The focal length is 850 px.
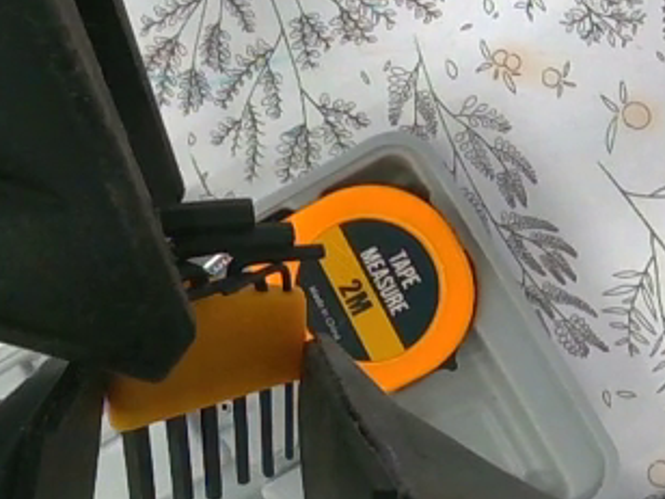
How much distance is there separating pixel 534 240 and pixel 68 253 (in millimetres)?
191

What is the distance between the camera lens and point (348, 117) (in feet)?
0.91

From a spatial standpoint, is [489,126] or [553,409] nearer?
[553,409]

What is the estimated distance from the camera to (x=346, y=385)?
11.6 centimetres

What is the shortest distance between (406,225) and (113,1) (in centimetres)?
13.0

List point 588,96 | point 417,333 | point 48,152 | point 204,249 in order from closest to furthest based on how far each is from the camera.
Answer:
point 48,152 → point 204,249 → point 417,333 → point 588,96

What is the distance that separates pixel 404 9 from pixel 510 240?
3.22 inches

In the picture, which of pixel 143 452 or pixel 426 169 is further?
pixel 426 169

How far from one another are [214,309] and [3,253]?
4.0 cm

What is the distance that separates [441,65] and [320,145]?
4.6 centimetres

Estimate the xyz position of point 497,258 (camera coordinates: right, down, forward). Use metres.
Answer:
(0.046, 0.003, 0.250)

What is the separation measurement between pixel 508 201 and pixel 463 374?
0.181 feet

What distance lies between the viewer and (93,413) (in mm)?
124

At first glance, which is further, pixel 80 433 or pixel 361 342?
pixel 361 342

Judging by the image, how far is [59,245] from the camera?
10.4 centimetres

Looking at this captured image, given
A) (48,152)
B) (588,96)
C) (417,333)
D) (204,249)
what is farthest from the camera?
(588,96)

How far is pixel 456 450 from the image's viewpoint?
96mm

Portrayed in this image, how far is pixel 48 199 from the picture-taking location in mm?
100

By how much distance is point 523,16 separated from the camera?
27.9 centimetres

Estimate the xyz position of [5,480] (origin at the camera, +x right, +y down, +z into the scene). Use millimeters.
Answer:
(-32, 23, 80)

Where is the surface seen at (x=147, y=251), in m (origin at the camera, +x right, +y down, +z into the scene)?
(-0.024, 0.000, 0.109)

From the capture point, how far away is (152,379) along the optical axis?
123 mm

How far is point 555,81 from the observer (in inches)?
10.87
